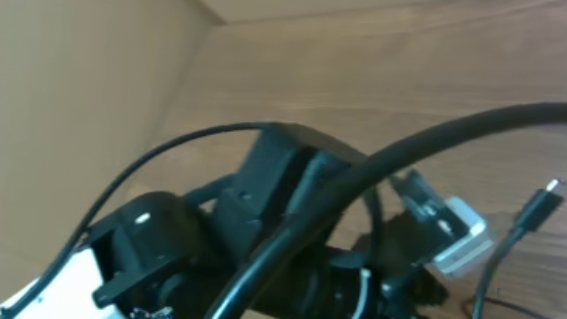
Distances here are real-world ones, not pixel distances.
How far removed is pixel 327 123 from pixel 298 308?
17.42 inches

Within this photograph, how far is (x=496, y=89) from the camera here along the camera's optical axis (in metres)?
0.608

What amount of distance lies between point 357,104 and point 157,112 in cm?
47.6

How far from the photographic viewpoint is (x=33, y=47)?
0.822m

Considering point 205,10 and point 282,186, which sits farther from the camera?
point 205,10

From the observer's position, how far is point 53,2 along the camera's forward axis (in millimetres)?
837

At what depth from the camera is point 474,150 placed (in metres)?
0.588

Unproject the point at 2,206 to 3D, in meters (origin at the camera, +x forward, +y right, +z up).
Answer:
(0.817, -0.495, -0.083)

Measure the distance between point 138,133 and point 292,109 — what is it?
1.212 ft

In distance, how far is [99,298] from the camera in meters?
0.257

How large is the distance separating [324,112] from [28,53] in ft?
1.697

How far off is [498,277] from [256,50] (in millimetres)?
591

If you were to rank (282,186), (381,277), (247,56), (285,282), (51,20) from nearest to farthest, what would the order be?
1. (282,186)
2. (285,282)
3. (381,277)
4. (51,20)
5. (247,56)

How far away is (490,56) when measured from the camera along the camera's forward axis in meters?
0.631

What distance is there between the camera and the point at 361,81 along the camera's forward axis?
74.1 cm

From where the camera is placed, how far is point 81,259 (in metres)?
0.280

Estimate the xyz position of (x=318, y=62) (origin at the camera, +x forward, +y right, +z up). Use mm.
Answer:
(817, 51, 153)

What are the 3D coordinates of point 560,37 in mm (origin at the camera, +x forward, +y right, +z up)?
(589, 287, 129)

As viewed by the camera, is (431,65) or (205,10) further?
(205,10)

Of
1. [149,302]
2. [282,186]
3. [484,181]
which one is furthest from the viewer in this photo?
[484,181]

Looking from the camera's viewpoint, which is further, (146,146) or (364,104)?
(146,146)

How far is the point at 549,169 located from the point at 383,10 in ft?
1.162

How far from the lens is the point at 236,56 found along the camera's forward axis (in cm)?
97.8
